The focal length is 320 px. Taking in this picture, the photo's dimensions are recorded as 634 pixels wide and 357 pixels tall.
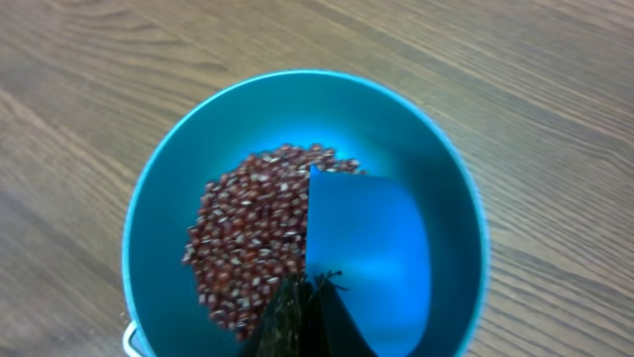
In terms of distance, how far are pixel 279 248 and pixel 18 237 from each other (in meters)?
0.240

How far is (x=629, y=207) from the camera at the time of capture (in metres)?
0.229

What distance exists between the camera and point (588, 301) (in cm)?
22.2

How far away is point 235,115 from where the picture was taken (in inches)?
6.92

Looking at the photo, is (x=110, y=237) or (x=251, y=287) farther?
(x=110, y=237)

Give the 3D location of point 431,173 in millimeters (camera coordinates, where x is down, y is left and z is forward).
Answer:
(-2, -59, 163)

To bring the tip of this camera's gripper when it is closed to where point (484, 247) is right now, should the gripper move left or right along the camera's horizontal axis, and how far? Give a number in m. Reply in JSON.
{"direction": "right", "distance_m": 0.072}

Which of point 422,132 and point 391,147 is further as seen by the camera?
point 391,147

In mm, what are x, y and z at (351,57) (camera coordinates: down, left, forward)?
(-100, -30, 266)

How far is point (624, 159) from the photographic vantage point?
235mm

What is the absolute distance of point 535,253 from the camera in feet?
0.753

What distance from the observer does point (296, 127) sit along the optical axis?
199 millimetres

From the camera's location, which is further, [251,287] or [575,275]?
[575,275]

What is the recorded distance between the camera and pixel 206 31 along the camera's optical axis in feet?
0.922

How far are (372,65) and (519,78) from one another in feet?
0.378

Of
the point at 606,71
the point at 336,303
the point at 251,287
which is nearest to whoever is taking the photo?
the point at 336,303

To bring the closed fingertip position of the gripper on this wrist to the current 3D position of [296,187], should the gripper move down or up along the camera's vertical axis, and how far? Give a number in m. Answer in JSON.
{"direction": "up", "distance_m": 0.028}

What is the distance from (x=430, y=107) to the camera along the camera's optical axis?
25.3cm

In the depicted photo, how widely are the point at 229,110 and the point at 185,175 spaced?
4.4 cm

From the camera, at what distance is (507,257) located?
23.1 centimetres

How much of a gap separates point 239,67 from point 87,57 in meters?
0.142

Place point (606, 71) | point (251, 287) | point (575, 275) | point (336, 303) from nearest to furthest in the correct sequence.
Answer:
point (336, 303) → point (251, 287) → point (575, 275) → point (606, 71)

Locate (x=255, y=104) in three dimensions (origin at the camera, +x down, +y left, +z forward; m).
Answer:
(-0.039, 0.032, 0.174)

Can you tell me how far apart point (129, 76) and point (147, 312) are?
216 mm

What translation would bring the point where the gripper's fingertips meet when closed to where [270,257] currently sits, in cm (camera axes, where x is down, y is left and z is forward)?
(1.1, 2.5, 8.9)

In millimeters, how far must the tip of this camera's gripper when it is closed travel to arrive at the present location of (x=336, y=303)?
22

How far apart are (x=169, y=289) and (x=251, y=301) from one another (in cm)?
4.4
